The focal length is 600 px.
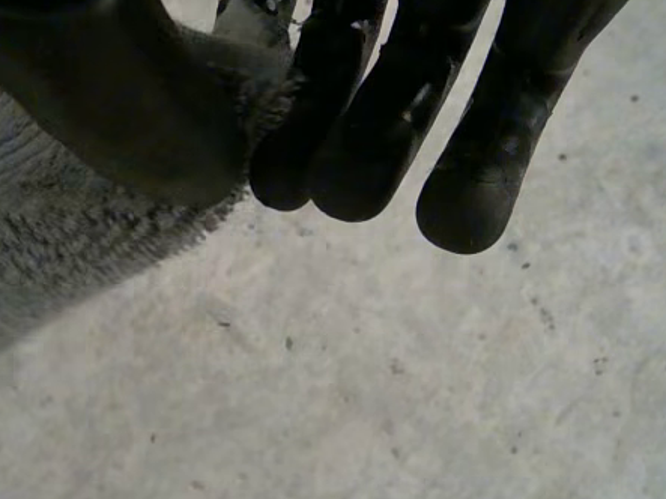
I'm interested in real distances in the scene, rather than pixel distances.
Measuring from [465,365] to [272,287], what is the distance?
207mm

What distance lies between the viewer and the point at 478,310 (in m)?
0.620

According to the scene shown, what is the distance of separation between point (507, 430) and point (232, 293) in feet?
0.991

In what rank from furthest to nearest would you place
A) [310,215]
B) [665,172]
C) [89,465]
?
[665,172], [310,215], [89,465]

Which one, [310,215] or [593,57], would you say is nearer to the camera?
[310,215]

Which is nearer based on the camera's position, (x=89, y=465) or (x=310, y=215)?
(x=89, y=465)

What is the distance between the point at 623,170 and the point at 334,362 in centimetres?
40.6

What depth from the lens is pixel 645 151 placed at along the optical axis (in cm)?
72.1

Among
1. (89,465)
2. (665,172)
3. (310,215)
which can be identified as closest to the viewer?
(89,465)

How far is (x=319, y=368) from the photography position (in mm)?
564

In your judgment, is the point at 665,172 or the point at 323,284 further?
the point at 665,172

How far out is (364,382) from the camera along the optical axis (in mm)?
572

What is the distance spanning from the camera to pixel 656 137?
73.0 cm

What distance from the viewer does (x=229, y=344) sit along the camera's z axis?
547mm

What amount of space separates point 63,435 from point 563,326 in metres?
0.502

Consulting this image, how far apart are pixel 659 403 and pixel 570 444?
115mm

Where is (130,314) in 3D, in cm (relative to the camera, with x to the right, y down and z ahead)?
(-18.8, 6.1, 53.2)

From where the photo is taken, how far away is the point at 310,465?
0.542m

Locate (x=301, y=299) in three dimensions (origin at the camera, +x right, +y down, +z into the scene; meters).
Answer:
(-0.032, 0.049, 0.575)

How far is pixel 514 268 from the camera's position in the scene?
642 millimetres

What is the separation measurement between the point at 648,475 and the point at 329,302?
0.371 meters

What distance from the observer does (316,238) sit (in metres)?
0.593

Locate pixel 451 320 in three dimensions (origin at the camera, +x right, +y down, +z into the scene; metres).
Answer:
(0.118, 0.072, 0.610)
